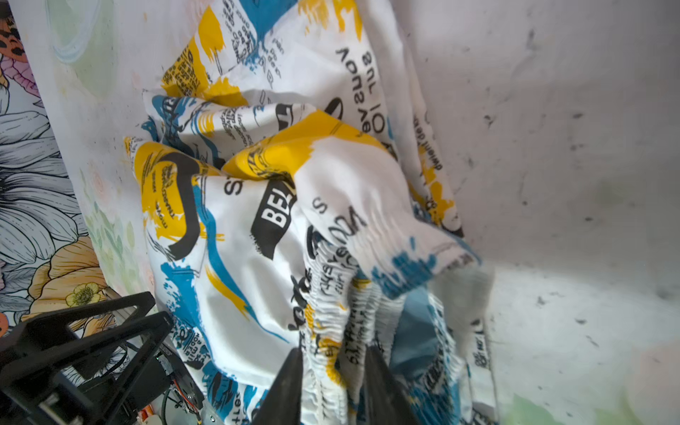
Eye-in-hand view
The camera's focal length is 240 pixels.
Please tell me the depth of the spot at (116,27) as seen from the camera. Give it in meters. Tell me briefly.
The spot at (116,27) sits about 0.23 m away.

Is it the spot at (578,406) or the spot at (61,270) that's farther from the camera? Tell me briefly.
Probably the spot at (61,270).

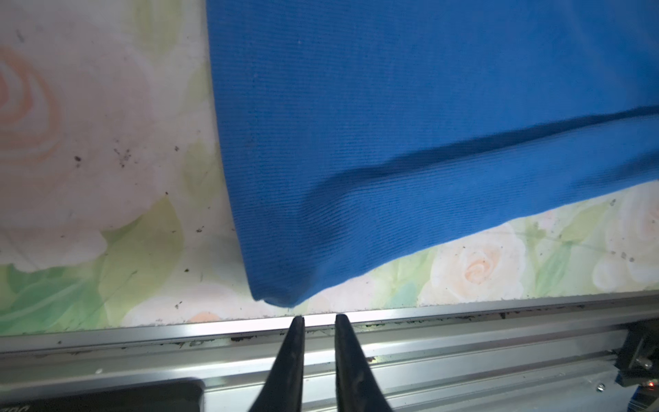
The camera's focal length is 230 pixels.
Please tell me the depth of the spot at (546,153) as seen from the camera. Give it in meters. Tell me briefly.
The spot at (546,153) sits about 0.14 m away.

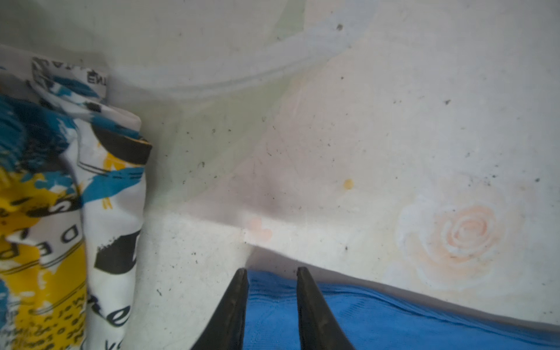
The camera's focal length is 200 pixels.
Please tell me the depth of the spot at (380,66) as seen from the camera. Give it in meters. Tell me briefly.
The spot at (380,66) sits about 0.11 m away.

